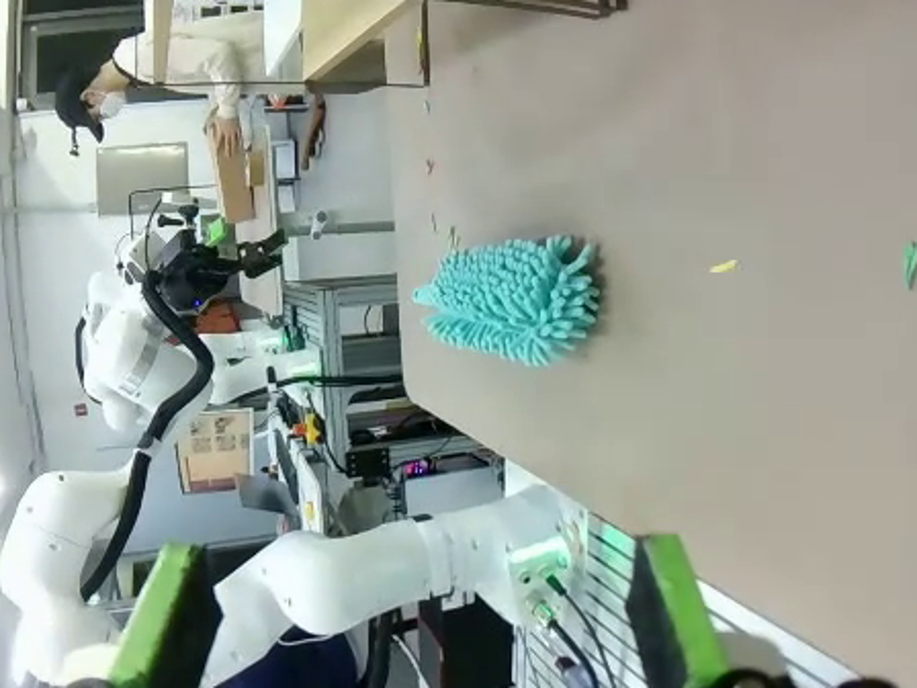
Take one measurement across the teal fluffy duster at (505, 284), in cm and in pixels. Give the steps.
Actual size ≈ 10.7 cm
Opposite edges: (502, 245), (512, 359)
Size in pixels = sqrt((512 - 502)^2 + (359 - 245)^2) = 114 px
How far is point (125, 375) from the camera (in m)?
1.001
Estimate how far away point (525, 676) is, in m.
1.158
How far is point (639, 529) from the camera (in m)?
0.569
